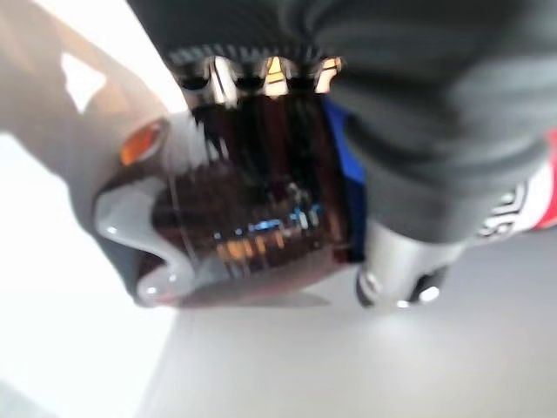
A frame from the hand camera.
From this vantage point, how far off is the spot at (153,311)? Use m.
0.143 m
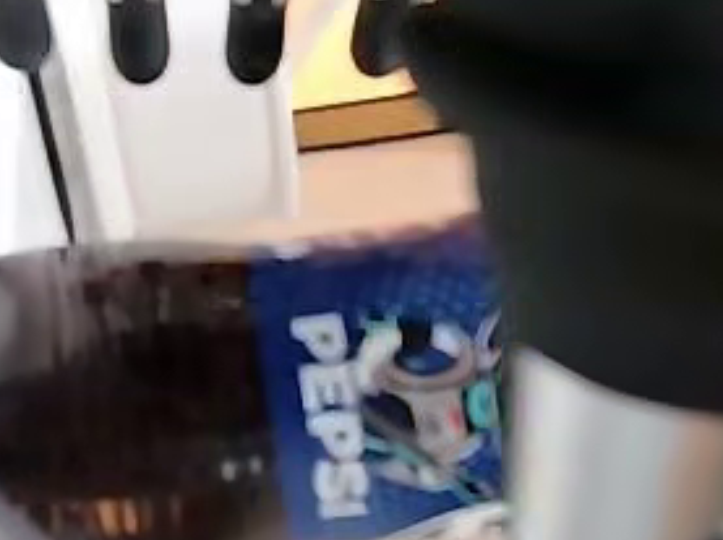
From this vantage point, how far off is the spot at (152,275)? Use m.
0.123 m
